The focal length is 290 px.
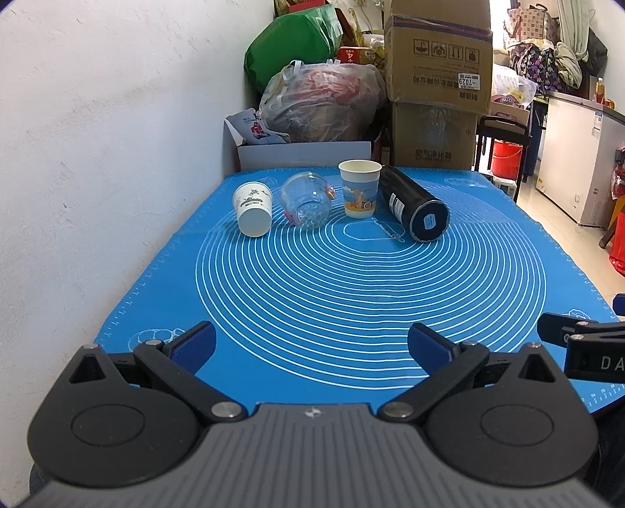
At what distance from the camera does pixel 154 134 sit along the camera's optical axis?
41.4 centimetres

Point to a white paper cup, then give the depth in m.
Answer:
[253,208], 0.411 m

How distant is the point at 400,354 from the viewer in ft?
0.816

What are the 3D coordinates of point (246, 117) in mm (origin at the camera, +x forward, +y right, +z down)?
(649, -165, -341)

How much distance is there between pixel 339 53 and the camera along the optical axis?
3.033 feet

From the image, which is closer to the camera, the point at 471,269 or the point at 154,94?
the point at 471,269

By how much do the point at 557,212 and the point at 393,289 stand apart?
1977 millimetres

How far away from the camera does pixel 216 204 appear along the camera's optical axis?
0.566 metres

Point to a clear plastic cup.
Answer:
(307, 199)

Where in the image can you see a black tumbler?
(414, 203)

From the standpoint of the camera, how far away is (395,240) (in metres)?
0.410

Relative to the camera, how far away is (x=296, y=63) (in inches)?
27.15

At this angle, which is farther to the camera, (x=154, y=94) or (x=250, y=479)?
(x=154, y=94)

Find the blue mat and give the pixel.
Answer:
(352,292)

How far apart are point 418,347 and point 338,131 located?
2.259 ft

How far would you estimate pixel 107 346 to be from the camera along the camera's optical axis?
0.855 ft

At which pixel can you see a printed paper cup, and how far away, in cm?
(359, 189), 44.3 cm

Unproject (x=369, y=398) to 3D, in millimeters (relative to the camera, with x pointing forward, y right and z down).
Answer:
(214, 45, 115)

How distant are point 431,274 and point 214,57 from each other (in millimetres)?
696

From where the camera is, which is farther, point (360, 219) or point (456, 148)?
point (456, 148)

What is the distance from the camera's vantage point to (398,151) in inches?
29.52

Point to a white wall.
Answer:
(98, 136)

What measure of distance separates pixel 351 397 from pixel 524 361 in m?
0.170
